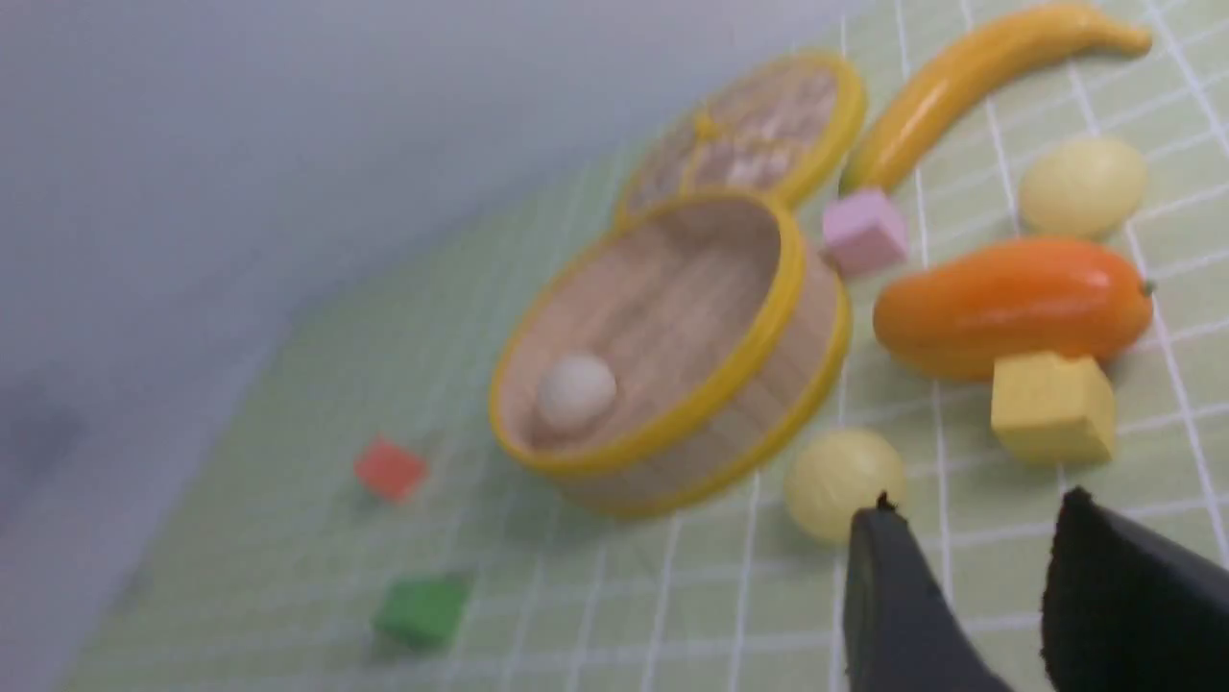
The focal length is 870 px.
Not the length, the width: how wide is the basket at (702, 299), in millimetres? approx. 194 mm
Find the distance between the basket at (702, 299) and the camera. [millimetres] approx. 563 mm
